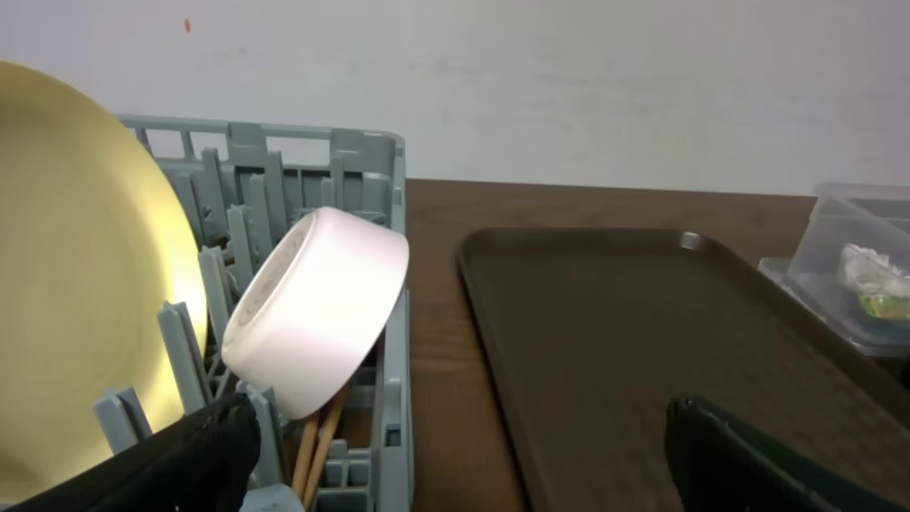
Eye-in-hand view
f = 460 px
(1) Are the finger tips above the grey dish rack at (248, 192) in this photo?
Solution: no
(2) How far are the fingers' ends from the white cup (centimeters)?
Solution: 13.0 centimetres
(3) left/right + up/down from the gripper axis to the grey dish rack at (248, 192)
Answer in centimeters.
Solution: left: 19.8 centimetres, down: 6.5 centimetres
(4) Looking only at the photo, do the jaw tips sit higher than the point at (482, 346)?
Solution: no
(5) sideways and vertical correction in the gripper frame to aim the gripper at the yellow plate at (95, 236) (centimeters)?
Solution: left: 19.4 centimetres, down: 2.6 centimetres
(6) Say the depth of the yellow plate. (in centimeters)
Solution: 24.6 centimetres
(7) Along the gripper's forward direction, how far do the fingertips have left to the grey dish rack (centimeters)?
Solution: 34.4 centimetres
